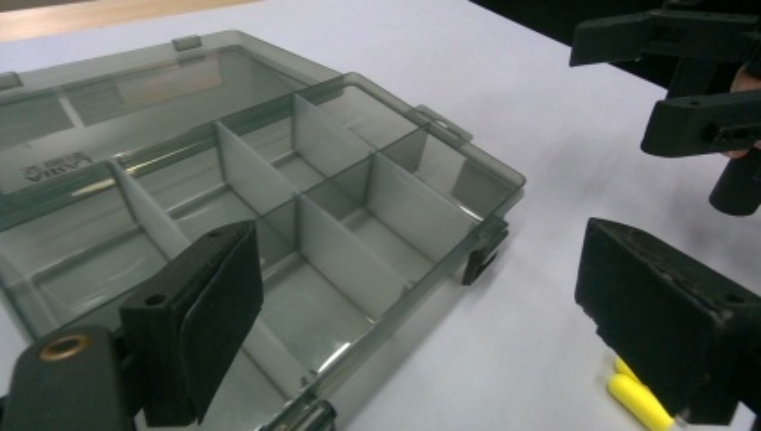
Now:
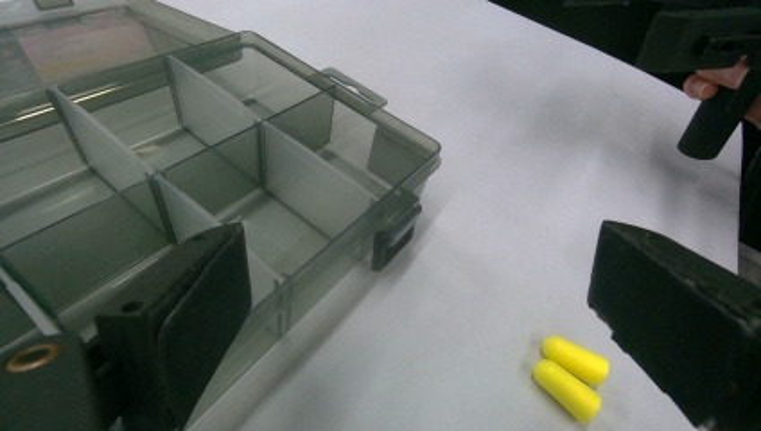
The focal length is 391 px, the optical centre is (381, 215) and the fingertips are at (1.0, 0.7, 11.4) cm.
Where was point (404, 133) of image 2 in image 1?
[492, 166]
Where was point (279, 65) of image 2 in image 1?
[379, 102]
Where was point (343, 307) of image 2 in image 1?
[438, 315]
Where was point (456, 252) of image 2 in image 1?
[533, 273]
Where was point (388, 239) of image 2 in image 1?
[482, 258]
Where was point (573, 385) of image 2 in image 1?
[646, 399]
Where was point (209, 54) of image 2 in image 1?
[320, 92]
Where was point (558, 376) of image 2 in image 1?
[632, 390]
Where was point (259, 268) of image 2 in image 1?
[388, 274]
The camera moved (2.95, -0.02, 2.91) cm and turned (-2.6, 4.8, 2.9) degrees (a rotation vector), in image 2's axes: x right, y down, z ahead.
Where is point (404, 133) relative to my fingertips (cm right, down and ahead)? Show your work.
Match in image 1: (492, 166)
Lens distortion: small
With the camera's turn undone = (492, 166) rotated by (2.6, -4.8, -2.9) degrees = (455, 144)
Shift in x = 455 - 404 = 51 px
Pixels from centre = 455 - 381 = 74 px
Depth = (focal length * move right - pixels from centre * move ahead) / shift = (391 * 2.95 - 74 * 2.91) / 51 = (1153.45 - 215.34) / 51 = 938.11 / 51 = 18.4 cm
Right of the camera = (x - centre x) * depth / focal length = (404 - 381) * 18.4 / 391 = 1.1 cm
Down from the camera = (y - centre y) * depth / focal length = (133 - 215) * 18.4 / 391 = -3.9 cm
From the fingertips = (right, down, depth) - fingertips = (1.1, -3.9, 18.4) - (1.0, 0.7, 11.4) = (0.1, -4.6, 7.0) cm
Between the fingers? no
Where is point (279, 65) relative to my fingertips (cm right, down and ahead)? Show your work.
Match in image 1: (379, 102)
Lens distortion: small
With the camera's turn undone = (379, 102) rotated by (2.6, -4.8, -2.9) degrees = (340, 83)
Shift in x = 340 - 279 = 61 px
Pixels from centre = 340 - 381 = -41 px
Depth = (focal length * move right - pixels from centre * move ahead) / shift = (391 * 2.95 - (-41) * 2.91) / 61 = (1153.45 - (-119.31)) / 61 = 1272.76 / 61 = 20.9 cm
Right of the camera = (x - centre x) * depth / focal length = (279 - 381) * 20.9 / 391 = -5.5 cm
Down from the camera = (y - centre y) * depth / focal length = (65 - 215) * 20.9 / 391 = -8.0 cm
From the fingertips = (right, down, depth) - fingertips = (-5.5, -8.0, 20.9) - (1.0, 0.7, 11.4) = (-6.5, -8.7, 9.5) cm
Between the fingers? no
